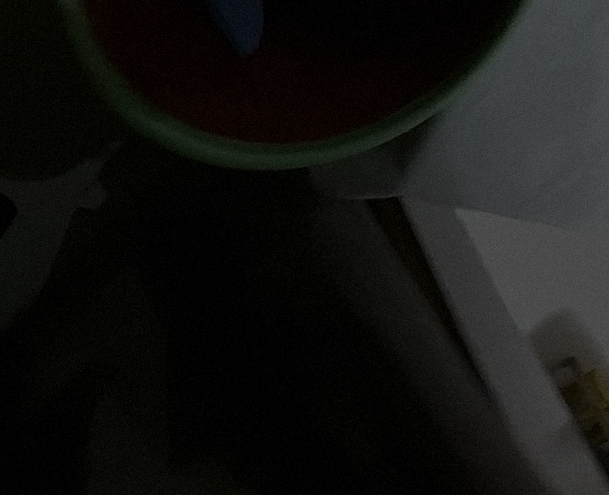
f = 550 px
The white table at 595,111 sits 33 centimeters from the camera.
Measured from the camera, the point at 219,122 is 28 centimeters away.
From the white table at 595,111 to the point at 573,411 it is 139 centimeters.
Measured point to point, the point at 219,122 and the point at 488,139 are 17 centimeters apart.
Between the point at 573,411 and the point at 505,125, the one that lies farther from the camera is the point at 573,411.
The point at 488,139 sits 33 centimeters from the camera.
